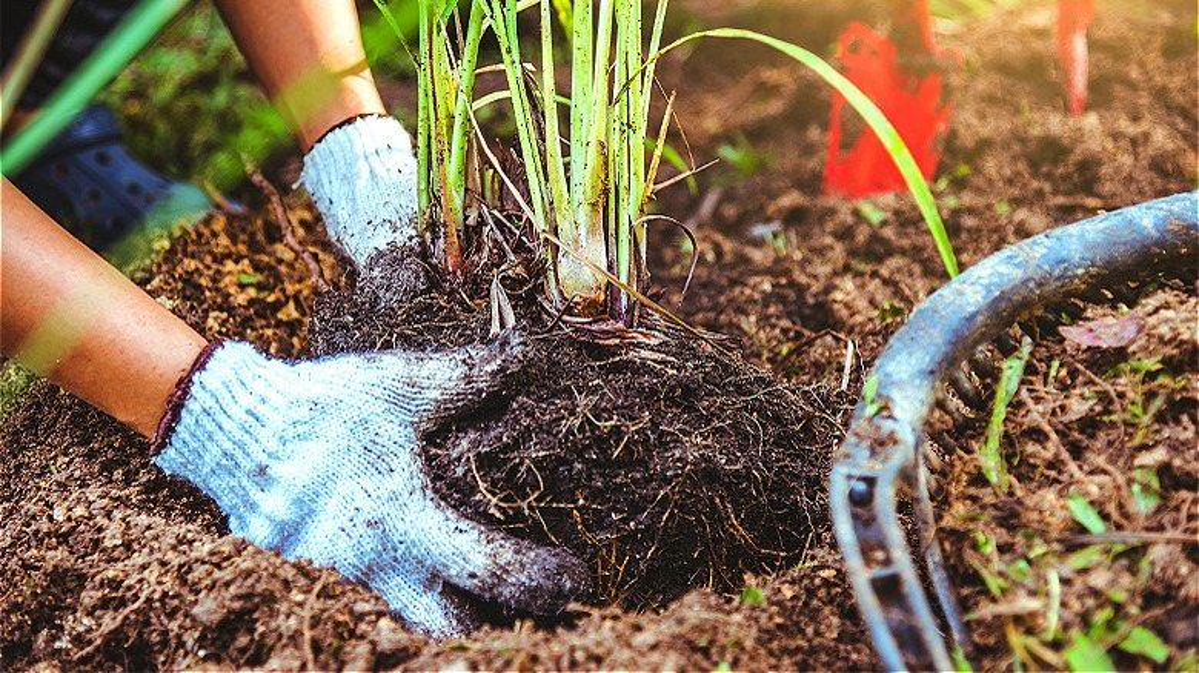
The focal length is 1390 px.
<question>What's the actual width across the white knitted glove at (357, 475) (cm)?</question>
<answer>10.1</answer>
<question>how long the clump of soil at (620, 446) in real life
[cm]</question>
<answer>23.1</answer>
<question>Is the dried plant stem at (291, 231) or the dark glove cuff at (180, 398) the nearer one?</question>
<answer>dark glove cuff</answer>
